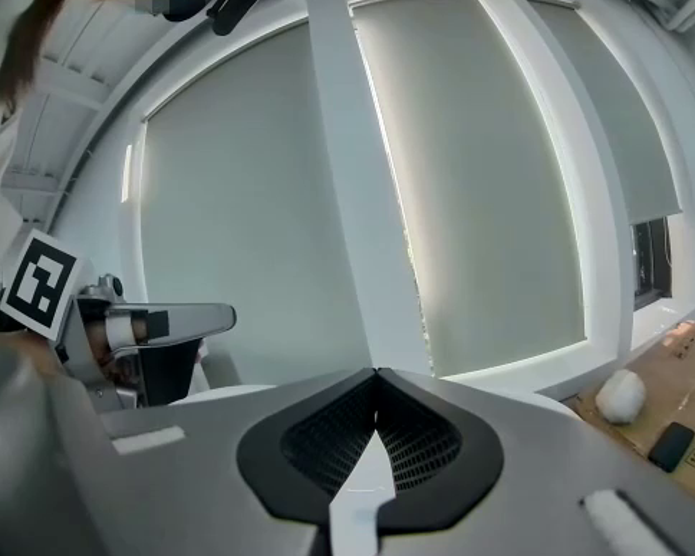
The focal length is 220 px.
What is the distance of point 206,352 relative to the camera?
958mm

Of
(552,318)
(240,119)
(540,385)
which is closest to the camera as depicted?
(540,385)

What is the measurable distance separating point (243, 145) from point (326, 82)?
509 mm

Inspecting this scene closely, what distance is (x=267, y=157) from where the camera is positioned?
90.1cm

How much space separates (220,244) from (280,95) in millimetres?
789

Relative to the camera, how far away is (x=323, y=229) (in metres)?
0.874

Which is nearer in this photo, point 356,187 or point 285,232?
point 356,187

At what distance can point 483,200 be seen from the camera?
70.9 cm

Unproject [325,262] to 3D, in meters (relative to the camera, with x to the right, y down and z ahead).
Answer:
(-0.092, -0.064, 0.890)

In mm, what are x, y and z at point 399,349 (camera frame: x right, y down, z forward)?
(177, 251, 720)

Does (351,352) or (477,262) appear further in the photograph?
(351,352)

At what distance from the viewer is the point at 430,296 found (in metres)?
0.814

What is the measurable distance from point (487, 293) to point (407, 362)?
0.419 metres

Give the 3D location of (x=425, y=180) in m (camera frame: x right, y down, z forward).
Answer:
(0.299, -0.383, 0.759)

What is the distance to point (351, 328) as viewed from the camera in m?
0.899

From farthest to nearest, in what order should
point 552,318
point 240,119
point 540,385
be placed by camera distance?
point 240,119, point 552,318, point 540,385

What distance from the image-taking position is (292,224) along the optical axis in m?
0.907

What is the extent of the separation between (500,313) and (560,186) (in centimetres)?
61.7

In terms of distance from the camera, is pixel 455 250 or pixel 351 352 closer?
pixel 455 250

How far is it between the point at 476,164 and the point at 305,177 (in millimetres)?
707

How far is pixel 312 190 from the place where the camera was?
86.6 centimetres

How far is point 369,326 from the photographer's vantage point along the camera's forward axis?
29.11 inches

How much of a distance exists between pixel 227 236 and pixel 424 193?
925 millimetres
